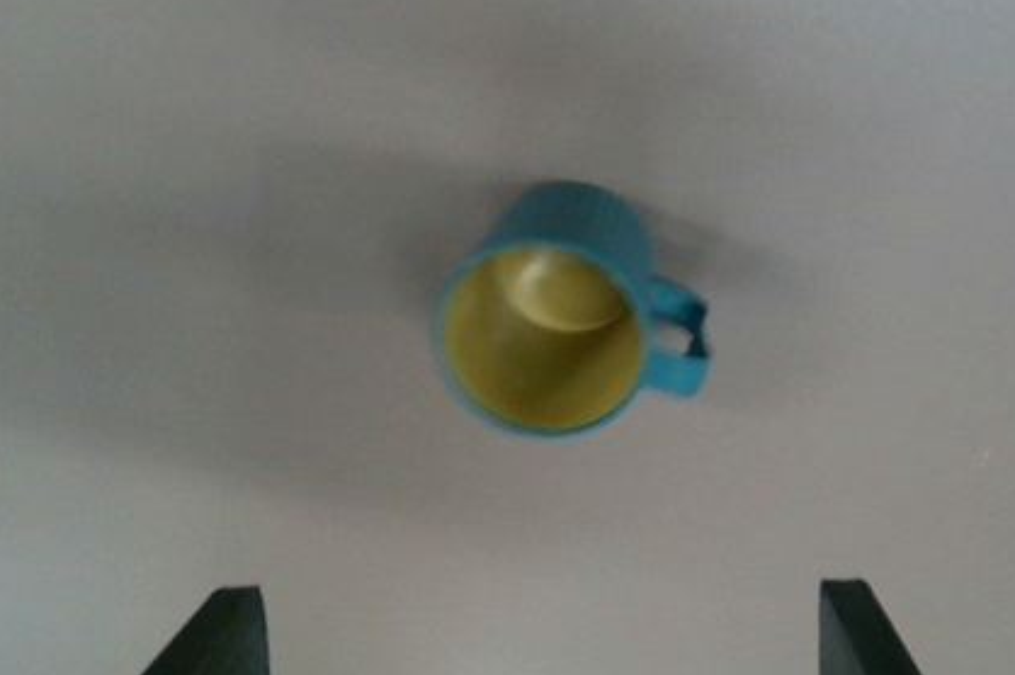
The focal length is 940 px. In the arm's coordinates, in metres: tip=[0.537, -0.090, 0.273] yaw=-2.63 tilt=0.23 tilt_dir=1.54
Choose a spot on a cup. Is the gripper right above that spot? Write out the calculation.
Cup: at (549, 316)
Where the gripper would land: (646, 204)
Error right in the image ~ -0.046 m
Error up in the image ~ -0.056 m
Image right, in the arm's axes = (cos(yaw), sin(yaw)) = (cos(-2.63), sin(-2.63)) = (-0.872, -0.490)
Image up, in the arm's axes = (-sin(yaw), cos(yaw)) = (0.490, -0.872)
Move = error right * image right + error up * image up = -0.046 * (-0.872, -0.490) + (-0.056) * (0.490, -0.872) = (0.013, 0.071) m
New position = tip + move = (0.537, -0.090) + (0.013, 0.071) = (0.550, -0.019) m
Distance to move = sqrt(0.013**2 + 0.071**2) = 0.072 m
Lined up (within 0.02 m)? 0.072 >= 0.02, so no
